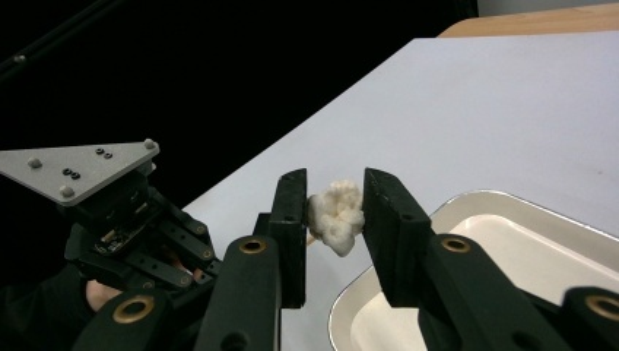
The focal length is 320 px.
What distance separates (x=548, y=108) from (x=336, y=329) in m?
0.254

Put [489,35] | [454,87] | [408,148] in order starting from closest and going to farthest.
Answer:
[408,148] → [454,87] → [489,35]

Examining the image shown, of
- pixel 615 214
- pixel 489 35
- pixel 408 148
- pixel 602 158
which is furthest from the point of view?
pixel 489 35

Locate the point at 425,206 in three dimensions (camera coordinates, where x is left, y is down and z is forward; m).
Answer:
(-0.096, 0.026, 0.260)

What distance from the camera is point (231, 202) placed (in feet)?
1.461

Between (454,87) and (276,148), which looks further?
(276,148)

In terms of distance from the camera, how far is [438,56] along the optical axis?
0.465 m

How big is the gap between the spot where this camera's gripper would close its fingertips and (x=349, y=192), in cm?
1.6

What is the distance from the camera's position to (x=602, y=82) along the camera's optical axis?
26.3 cm

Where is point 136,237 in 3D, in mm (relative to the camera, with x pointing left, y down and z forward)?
(122, 44, 224)

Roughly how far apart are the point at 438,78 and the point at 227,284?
1.398 ft

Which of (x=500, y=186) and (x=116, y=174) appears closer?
(x=116, y=174)

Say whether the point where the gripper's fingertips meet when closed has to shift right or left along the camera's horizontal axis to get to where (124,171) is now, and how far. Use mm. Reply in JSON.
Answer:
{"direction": "left", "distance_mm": 125}

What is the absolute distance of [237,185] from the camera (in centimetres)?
48.1

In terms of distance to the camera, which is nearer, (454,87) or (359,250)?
(359,250)

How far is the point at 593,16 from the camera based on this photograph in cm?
36.1

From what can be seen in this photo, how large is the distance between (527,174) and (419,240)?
211mm

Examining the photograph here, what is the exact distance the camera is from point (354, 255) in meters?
0.260

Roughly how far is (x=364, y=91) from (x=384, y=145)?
0.591ft

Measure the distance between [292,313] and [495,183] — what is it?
18.6 centimetres

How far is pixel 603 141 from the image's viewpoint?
0.727ft

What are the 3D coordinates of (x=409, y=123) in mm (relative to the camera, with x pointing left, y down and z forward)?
(-117, -60, 367)

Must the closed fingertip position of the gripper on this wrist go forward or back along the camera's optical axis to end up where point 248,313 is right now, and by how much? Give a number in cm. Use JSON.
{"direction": "back", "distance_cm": 6.1}

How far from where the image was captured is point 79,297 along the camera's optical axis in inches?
9.86

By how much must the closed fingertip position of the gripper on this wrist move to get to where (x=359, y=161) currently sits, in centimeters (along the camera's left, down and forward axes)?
(-4.9, -2.2, 24.8)

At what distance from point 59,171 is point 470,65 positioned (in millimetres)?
431

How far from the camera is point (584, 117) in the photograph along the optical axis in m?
0.246
